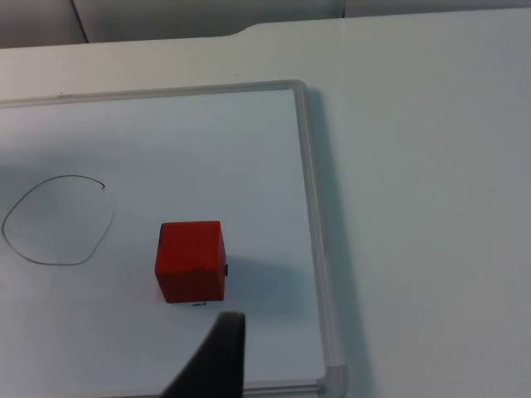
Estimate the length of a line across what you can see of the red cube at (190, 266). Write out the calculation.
Real size ~ 6.7 cm
Opposite edges: (189, 222), (191, 302)
Apparent size = sqrt((191 - 189)**2 + (302 - 222)**2) = 80 px
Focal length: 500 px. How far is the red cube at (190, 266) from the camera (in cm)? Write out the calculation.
Depth = focal length * real size / apparent size = 500 * 6.7 / 80 = 41.9 cm
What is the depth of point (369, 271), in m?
0.45
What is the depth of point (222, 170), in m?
0.53
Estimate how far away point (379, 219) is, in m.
0.48
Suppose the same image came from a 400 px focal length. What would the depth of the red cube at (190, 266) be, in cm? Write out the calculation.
Depth = focal length * real size / apparent size = 400 * 6.7 / 80 = 33.5 cm
